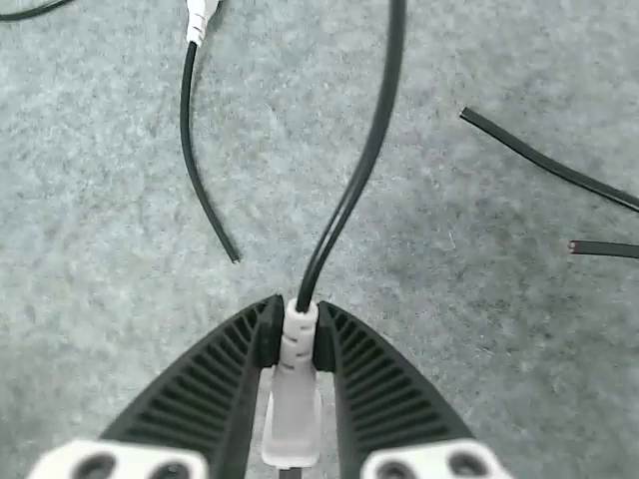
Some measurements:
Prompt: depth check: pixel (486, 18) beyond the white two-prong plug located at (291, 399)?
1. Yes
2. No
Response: 1. Yes

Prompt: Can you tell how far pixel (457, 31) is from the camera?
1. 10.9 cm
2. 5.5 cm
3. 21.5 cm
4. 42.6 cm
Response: 3. 21.5 cm

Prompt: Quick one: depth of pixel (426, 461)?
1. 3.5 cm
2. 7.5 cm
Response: 2. 7.5 cm

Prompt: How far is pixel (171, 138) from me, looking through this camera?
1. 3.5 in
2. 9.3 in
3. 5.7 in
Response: 2. 9.3 in

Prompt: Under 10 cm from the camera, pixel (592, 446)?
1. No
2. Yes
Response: 1. No

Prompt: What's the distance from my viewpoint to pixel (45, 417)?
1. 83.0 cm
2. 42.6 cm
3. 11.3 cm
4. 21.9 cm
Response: 4. 21.9 cm

